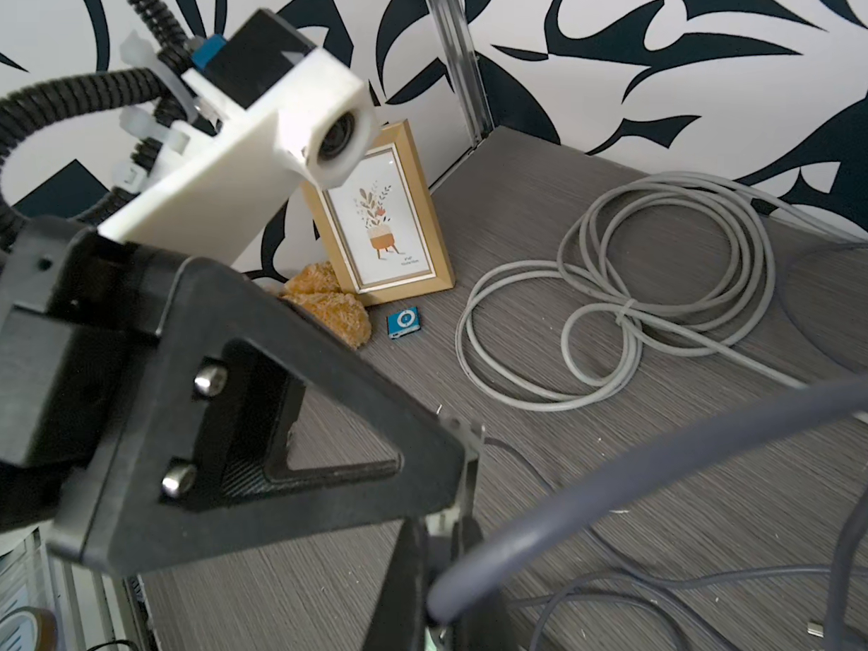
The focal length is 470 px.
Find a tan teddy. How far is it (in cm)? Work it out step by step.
Location: (316, 293)
Endpoints: (297, 274), (370, 326)
Span in pixels = sqrt((370 - 297)**2 + (326 - 274)**2) = 90 px
Actual span ~ 11.1 cm
Depth = focal length * actual span / span in pixels = 470 * 11.1 / 90 = 58.0 cm
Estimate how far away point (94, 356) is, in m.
0.10
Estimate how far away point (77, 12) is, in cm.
42.7
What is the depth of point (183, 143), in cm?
13.3
